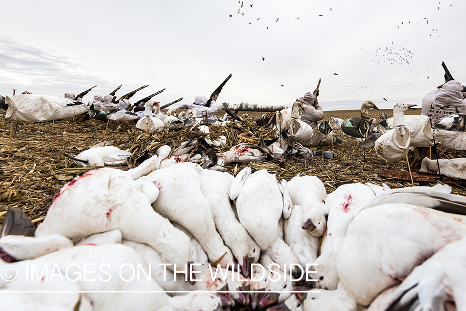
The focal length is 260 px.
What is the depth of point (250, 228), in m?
0.997
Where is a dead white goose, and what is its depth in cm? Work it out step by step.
Pixel: (101, 157)
Endpoints: (65, 156), (131, 155)
Size in the image = √((131 - 65)² + (156 - 155)²) = 66 px
Real size ≈ 42.0 cm
Distance from the camera = focal length · real size / size in the image = 260 · 42.0 / 66 = 165.5 cm
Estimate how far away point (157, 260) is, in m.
0.834
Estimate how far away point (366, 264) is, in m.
0.726
